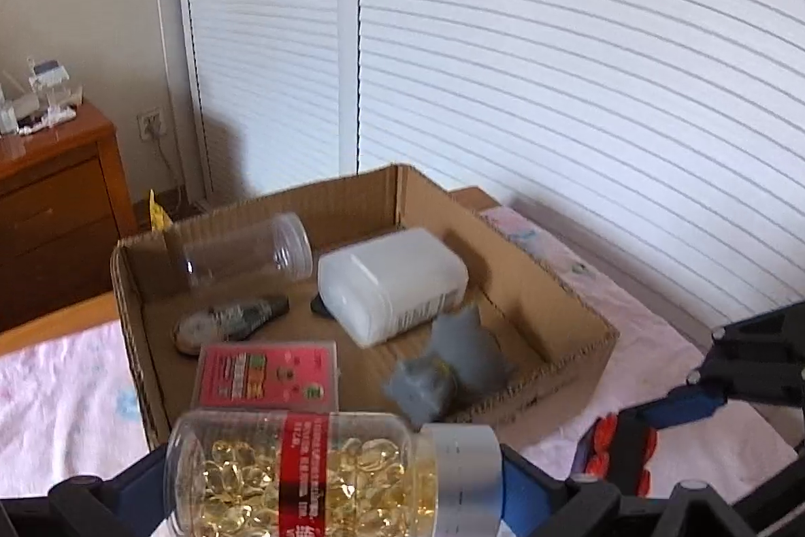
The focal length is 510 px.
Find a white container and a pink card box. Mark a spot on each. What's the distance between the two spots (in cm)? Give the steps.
White container: pixel (390, 288), depth ≈ 30.8 cm
Pink card box: pixel (267, 377), depth ≈ 30.3 cm
Offset across the image ≈ 9.1 cm
Depth offset = 30.8 - 30.3 = 0.5 cm
Straight-line distance = √(offset across the image² + depth offset²) = √(9.1² + 0.5²) = 9.1 cm
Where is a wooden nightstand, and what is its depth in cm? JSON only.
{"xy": [22, 214], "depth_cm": 89.4}
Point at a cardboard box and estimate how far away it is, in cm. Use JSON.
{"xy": [580, 309], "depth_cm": 27.7}
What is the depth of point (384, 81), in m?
0.695
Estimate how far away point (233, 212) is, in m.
0.369
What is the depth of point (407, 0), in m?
0.581
